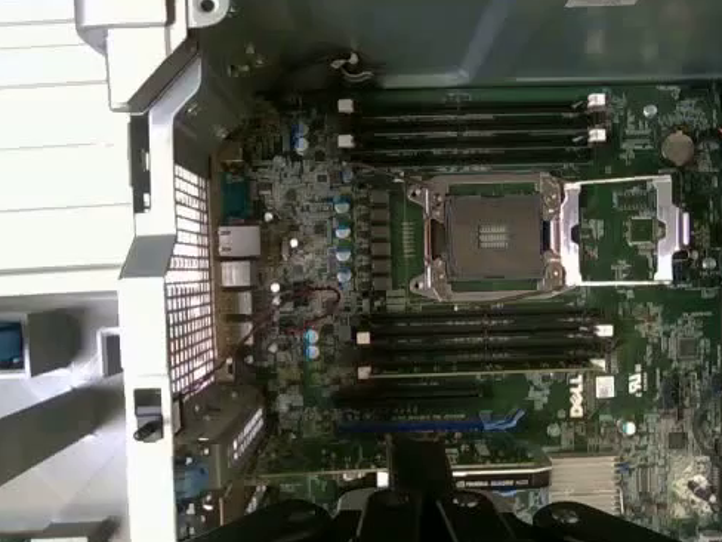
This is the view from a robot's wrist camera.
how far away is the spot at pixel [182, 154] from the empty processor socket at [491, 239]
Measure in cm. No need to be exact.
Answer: 19
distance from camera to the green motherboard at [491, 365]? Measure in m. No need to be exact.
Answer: 0.35
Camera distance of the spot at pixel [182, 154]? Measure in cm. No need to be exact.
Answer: 26
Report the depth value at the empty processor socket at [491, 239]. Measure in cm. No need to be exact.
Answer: 35
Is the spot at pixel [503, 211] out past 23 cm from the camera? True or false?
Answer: true
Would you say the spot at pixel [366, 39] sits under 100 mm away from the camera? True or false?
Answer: false
